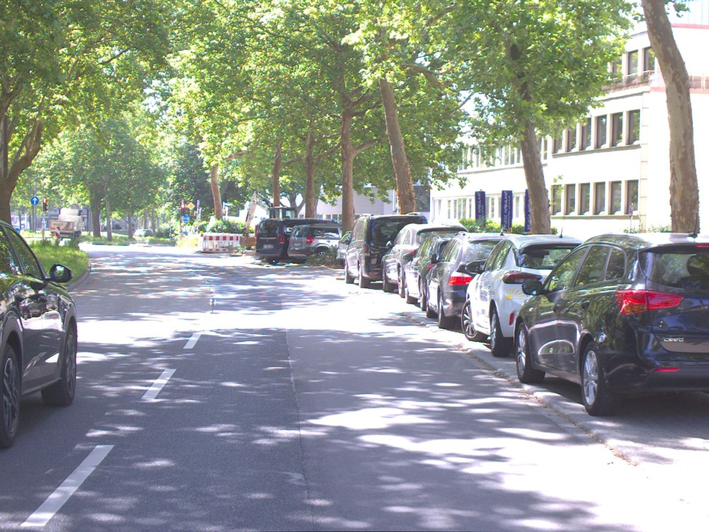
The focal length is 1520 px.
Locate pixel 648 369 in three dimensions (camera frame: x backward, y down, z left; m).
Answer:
(-11.48, 0.78, -2.22)

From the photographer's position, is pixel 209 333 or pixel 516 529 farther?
pixel 209 333

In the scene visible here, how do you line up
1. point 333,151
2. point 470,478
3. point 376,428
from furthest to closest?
1. point 333,151
2. point 376,428
3. point 470,478

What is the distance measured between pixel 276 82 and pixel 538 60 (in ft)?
106

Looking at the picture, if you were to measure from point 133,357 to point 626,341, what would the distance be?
824 centimetres

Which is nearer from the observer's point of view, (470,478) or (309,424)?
(470,478)

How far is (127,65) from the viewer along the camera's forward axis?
7461 cm

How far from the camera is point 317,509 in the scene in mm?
8183

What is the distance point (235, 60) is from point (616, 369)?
161ft

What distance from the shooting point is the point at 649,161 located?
6146 centimetres

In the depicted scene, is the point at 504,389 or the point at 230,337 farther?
the point at 230,337

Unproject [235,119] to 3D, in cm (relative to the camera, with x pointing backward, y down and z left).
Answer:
(-6873, -658, 538)

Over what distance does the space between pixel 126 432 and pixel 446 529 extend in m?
4.17

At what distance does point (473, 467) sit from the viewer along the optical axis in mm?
9551

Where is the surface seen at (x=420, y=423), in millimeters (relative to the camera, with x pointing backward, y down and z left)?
(-11678, 1202, -506)

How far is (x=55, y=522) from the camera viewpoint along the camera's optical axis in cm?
766

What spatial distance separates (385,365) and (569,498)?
328 inches

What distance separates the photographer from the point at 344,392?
46.3ft

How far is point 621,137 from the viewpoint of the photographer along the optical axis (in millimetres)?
64267

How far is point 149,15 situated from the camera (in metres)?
57.3

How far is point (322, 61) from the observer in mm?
62225

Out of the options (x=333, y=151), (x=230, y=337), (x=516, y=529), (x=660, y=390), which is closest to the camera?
(x=516, y=529)

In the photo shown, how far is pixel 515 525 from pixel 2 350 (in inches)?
162
